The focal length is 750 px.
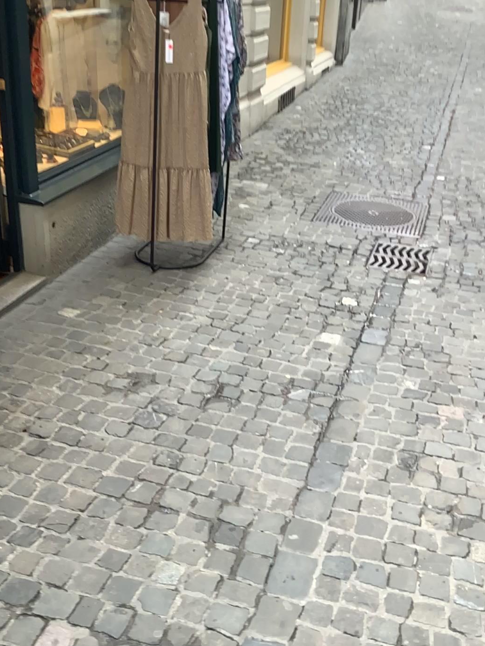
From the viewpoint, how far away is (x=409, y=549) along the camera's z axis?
2349 mm

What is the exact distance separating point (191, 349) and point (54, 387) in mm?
666

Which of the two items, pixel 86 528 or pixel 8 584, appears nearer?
pixel 8 584

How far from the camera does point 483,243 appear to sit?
482cm

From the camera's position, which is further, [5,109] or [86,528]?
[5,109]

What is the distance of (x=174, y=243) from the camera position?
430 cm

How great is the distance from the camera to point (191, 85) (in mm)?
4003

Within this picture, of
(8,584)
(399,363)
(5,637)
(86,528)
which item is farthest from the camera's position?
(399,363)

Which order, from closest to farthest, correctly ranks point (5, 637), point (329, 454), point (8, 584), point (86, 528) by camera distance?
point (5, 637) → point (8, 584) → point (86, 528) → point (329, 454)

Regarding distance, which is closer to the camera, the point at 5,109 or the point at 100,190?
the point at 5,109

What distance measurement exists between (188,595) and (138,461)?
651mm

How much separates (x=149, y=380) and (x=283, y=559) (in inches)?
45.8

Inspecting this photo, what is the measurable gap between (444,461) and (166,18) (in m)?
2.61

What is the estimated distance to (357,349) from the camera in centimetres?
361

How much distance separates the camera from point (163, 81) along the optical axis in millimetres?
3956

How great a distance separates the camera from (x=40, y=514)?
2.42m

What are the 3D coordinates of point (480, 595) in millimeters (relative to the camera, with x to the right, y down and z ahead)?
(691, 790, 2192)

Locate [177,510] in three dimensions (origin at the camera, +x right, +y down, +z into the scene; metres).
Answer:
(-0.21, 0.61, 2.48)

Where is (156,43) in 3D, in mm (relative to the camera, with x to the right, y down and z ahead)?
(-453, -1470, 3862)

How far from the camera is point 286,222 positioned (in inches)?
193

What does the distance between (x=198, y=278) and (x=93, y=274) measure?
0.60 metres

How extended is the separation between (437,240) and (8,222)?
2.64 metres

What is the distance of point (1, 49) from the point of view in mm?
3616
